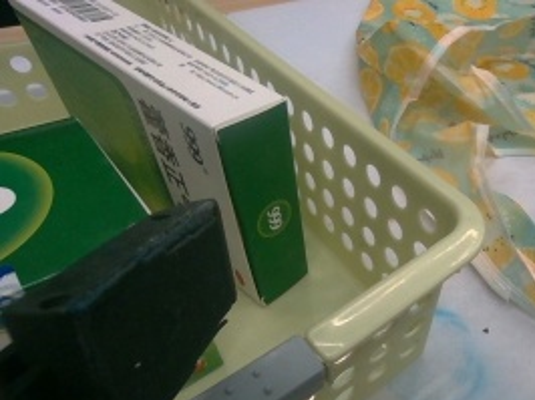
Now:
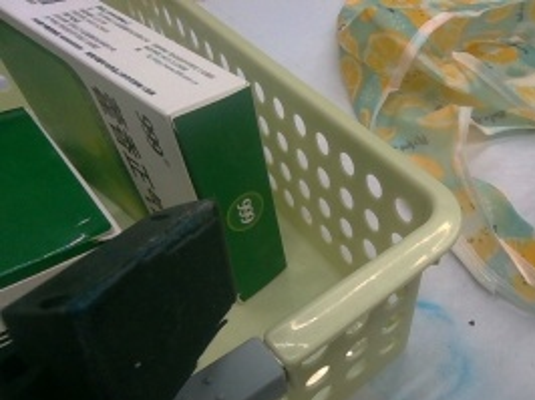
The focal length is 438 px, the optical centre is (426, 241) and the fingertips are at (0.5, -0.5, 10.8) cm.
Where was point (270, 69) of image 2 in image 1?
[300, 84]
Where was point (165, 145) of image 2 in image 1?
[206, 155]
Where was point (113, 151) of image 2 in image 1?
[151, 159]
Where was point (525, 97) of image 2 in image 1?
out of view
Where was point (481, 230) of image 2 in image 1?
[497, 239]
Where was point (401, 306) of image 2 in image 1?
[422, 312]
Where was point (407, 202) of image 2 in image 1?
[431, 212]
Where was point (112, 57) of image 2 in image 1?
[159, 72]
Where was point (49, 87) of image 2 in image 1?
[93, 98]
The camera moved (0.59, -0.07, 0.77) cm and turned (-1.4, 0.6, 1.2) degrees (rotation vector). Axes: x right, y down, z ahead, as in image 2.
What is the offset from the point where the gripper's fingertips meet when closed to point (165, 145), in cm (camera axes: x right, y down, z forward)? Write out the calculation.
In image 1: (206, 155)
Lens distortion: small
Corrected for the turn = (206, 155) rotated by (1.4, -0.6, -1.2) degrees = (197, 148)
Disparity in x = 197 − 165 = 32 px
Pixels from centre = 197 − 426 = -229 px
Depth = (focal length × move right − pixels from centre × move ahead) / disparity = (438 × 0.59 − (-229) × 0.77) / 32 = (258.42 − (-176.33)) / 32 = 434.75 / 32 = 13.6 cm
Right of the camera = (x − centre x) × depth / focal length = (165 − 426) × 13.6 / 438 = -8.1 cm
Down from the camera = (y − centre y) × depth / focal length = (145 − 241) × 13.6 / 438 = -3.0 cm
Offset = (right, down, depth) − fingertips = (-8.1, -3.0, 13.6) − (0.5, -0.5, 10.8) = (-8.6, -2.5, 2.8) cm
Between the fingers? no
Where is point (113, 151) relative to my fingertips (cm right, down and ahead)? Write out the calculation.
In image 1: (151, 159)
Lens distortion: small
Corrected for the turn = (151, 159) rotated by (1.4, -0.6, -1.2) degrees = (141, 153)
Disparity in x = 141 − 113 = 28 px
Pixels from centre = 141 − 426 = -285 px
Depth = (focal length × move right − pixels from centre × move ahead) / disparity = (438 × 0.59 − (-285) × 0.77) / 28 = (258.42 − (-219.45)) / 28 = 477.87 / 28 = 17.1 cm
Right of the camera ≈ -12.4 cm
Down from the camera ≈ -3.5 cm
Offset = (right, down, depth) − fingertips = (-12.4, -3.5, 17.1) − (0.5, -0.5, 10.8) = (-12.9, -3.0, 6.3) cm
Between the fingers? no
